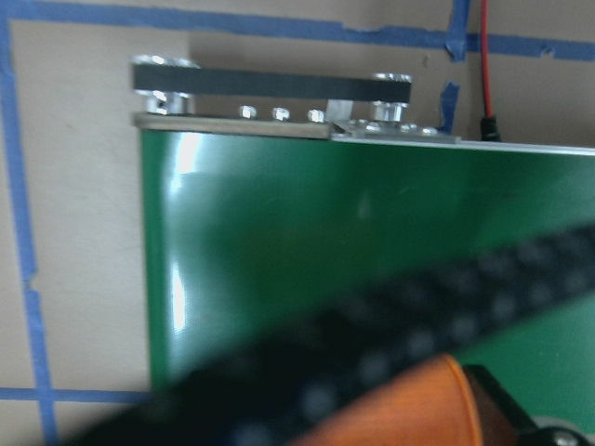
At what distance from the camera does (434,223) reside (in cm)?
19.1

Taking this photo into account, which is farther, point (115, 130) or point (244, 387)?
point (115, 130)

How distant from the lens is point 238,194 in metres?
0.182

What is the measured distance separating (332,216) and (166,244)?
73mm

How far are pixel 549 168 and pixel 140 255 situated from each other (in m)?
0.223

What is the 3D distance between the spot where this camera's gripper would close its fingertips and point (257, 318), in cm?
5.3

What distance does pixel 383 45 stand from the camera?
0.232 m

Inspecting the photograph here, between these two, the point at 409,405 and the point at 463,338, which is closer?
the point at 409,405

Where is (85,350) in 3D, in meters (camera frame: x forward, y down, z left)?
(0.281, 0.082, 0.140)

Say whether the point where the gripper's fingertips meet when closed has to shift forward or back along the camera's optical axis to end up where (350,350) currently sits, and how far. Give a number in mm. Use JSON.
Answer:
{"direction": "back", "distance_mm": 19}

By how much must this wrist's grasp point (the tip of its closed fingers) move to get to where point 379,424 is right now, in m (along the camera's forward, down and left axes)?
(-0.038, -0.001, -0.010)

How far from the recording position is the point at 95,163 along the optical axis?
0.244 m

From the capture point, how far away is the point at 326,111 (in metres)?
0.239

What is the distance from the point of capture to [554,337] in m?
0.208

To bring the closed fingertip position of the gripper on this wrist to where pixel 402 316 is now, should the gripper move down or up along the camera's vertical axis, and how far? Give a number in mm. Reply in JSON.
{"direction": "up", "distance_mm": 23}

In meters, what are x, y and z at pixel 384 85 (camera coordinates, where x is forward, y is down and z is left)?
(0.198, -0.064, -0.039)

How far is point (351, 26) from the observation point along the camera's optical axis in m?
0.229

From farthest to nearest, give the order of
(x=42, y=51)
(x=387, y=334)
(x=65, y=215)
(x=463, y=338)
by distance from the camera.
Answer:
1. (x=65, y=215)
2. (x=42, y=51)
3. (x=463, y=338)
4. (x=387, y=334)

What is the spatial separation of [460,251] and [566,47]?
140 millimetres

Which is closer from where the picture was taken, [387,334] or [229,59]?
[387,334]

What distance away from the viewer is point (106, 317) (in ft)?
0.899

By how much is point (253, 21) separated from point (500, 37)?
0.134 metres

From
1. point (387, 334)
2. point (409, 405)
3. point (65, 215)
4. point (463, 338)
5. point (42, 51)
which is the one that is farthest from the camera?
point (65, 215)

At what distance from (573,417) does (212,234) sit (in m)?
0.206

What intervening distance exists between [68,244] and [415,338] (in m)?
0.209

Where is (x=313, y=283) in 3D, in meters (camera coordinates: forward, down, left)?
(0.196, 0.027, -0.006)

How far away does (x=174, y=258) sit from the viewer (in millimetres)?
190
